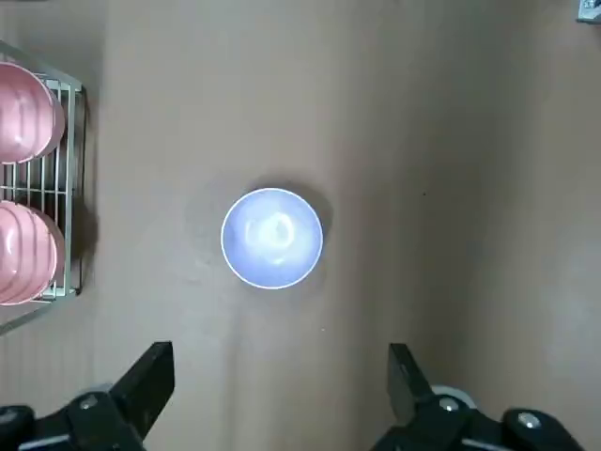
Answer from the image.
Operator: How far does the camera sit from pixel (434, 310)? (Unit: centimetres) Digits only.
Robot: 56.0
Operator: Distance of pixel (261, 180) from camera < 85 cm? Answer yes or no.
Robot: Yes
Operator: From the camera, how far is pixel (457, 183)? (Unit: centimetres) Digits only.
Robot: 54.3
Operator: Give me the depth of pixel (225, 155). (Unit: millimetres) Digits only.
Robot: 532
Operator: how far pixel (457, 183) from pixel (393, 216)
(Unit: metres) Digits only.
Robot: 0.107
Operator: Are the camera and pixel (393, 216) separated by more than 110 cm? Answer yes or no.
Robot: No
